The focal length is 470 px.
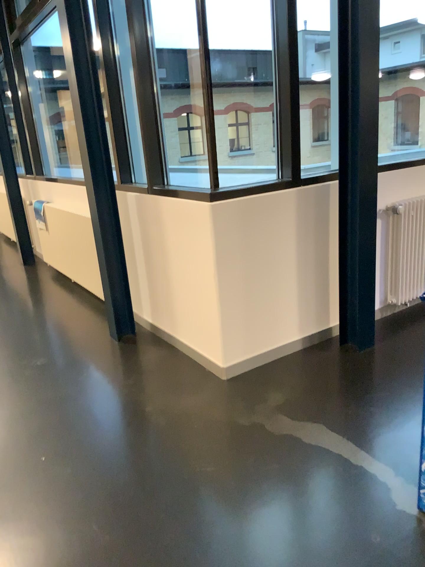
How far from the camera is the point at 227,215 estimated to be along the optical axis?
2.59m

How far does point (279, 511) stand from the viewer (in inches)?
71.1

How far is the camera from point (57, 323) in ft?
13.0

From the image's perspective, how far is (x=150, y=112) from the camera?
3012 millimetres

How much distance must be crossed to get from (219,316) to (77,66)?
1831 mm

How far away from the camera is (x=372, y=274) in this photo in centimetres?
302

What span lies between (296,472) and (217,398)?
73 centimetres

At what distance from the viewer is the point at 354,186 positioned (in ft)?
9.09

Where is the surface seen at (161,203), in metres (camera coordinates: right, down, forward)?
(-0.31, -0.46, 2.96)

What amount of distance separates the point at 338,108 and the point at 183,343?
1.76 metres

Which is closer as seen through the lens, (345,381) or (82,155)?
(345,381)

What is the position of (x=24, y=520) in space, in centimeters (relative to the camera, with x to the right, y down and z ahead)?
(-75, 97, 188)

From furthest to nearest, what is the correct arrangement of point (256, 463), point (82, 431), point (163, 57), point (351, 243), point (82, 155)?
1. point (163, 57)
2. point (82, 155)
3. point (351, 243)
4. point (82, 431)
5. point (256, 463)

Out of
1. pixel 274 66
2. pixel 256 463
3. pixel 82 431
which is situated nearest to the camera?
pixel 256 463

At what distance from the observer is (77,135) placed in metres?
3.09

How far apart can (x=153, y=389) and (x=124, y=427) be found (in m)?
0.38

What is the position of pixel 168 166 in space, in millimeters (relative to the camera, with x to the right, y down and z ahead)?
(-338, -866, 3668)

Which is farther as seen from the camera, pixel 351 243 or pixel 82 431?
pixel 351 243

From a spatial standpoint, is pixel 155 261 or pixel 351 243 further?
pixel 155 261

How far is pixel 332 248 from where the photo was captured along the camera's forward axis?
119 inches

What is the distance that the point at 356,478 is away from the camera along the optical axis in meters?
1.94

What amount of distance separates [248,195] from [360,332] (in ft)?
3.87

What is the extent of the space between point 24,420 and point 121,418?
21.7 inches
